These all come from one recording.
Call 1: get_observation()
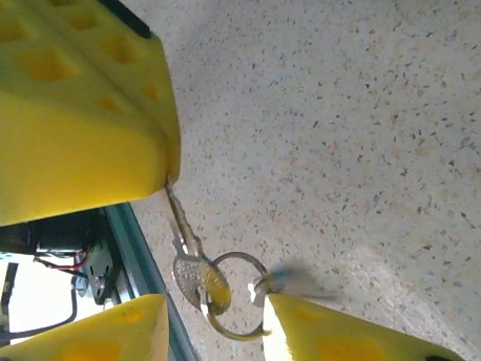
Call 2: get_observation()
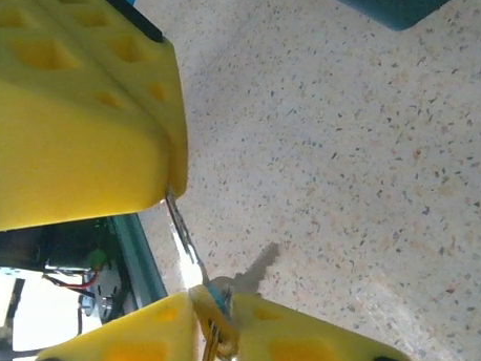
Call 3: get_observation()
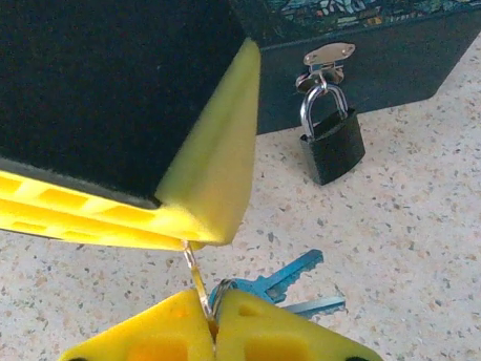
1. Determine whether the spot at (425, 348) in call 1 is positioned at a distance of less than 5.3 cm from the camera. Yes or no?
no
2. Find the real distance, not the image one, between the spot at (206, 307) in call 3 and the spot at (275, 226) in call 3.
Roughly 13.2 cm in a straight line.
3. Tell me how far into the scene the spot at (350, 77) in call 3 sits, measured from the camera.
Approximately 20.0 cm.
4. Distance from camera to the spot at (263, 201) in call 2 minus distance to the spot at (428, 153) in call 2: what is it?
My estimate is 8.5 cm.
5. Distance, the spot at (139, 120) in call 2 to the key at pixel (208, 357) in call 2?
approx 4.4 cm
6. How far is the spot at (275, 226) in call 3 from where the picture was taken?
It's roughly 21.2 cm from the lens.
